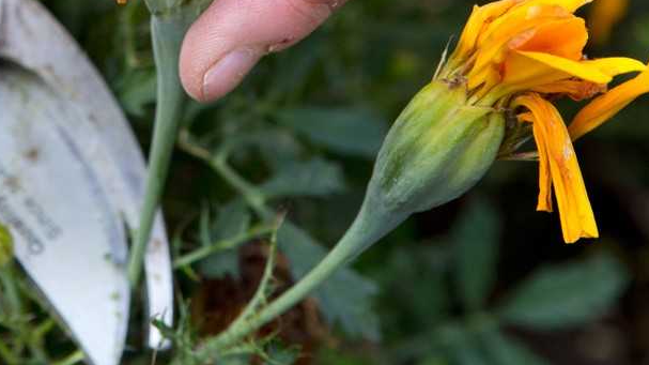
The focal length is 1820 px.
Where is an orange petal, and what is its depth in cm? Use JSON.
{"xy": [560, 168], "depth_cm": 18.6}
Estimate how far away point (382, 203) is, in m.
0.197
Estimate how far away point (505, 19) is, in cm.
18.5
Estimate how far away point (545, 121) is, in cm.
18.6
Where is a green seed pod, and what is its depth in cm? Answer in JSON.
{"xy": [429, 157], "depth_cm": 19.1}
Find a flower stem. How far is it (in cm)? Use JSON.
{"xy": [163, 128], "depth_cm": 20.7}
